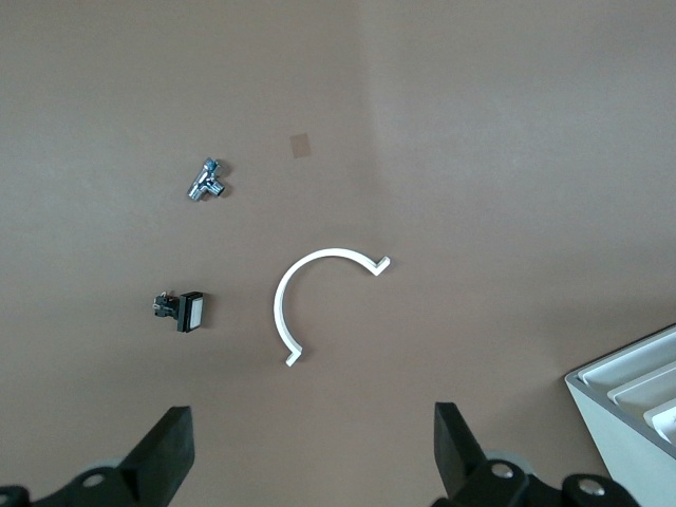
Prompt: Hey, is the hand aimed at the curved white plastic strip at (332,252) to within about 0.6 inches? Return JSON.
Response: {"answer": false}

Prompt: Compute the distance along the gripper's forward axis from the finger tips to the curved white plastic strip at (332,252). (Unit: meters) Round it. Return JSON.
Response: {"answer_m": 0.39}

